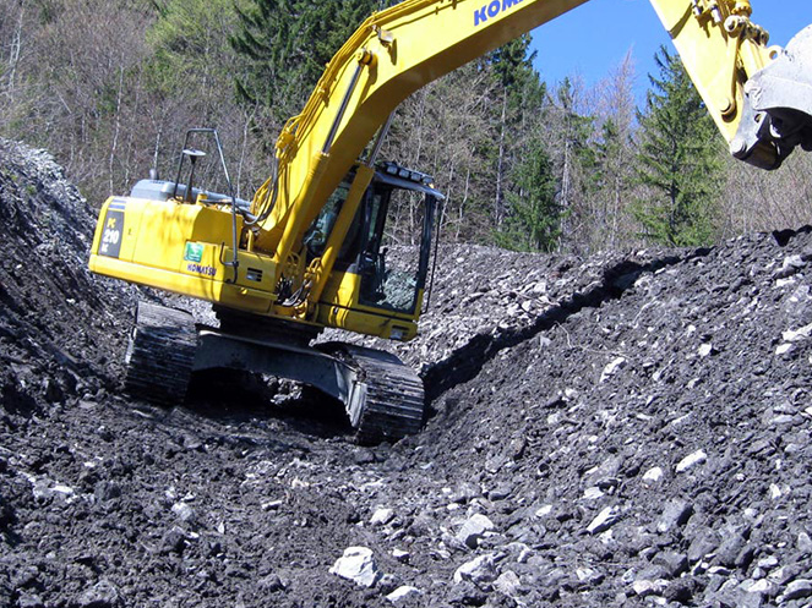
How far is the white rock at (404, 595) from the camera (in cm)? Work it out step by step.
Edges: (387, 600), (416, 587)
Physical size ≈ 16.1 cm
Apparent size = √((416 - 387)² + (600 - 587)²) = 32 px
Focal length ≈ 1020 px
Depth = focal length × physical size / apparent size = 1020 × 16.1 / 32 = 513.2 cm
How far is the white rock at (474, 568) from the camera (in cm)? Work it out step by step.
Edges: (454, 572), (495, 572)
Physical size ≈ 22.3 cm
Apparent size = 495 - 454 = 41 px
Depth = focal length × physical size / apparent size = 1020 × 22.3 / 41 = 554.8 cm
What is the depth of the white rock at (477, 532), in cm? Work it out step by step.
Edges: (458, 544), (488, 517)
Physical size ≈ 24.5 cm
Apparent size = √((488 - 458)² + (544 - 517)²) = 40 px
Depth = focal length × physical size / apparent size = 1020 × 24.5 / 40 = 624.8 cm
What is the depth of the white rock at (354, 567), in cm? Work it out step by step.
Edges: (329, 571), (378, 571)
Physical size ≈ 25.7 cm
Apparent size = 378 - 329 = 49 px
Depth = focal length × physical size / apparent size = 1020 × 25.7 / 49 = 535.0 cm
